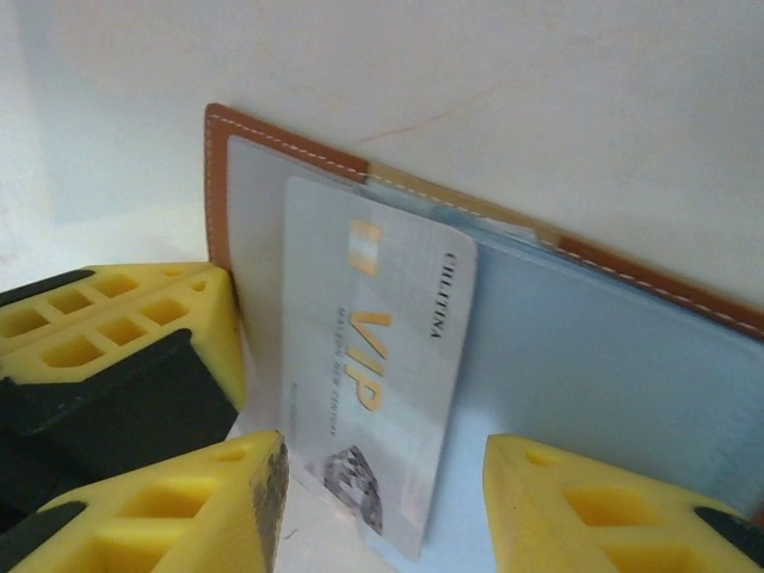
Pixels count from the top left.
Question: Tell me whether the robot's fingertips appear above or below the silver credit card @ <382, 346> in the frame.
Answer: below

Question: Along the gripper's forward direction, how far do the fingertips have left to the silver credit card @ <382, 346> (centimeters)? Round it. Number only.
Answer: 3

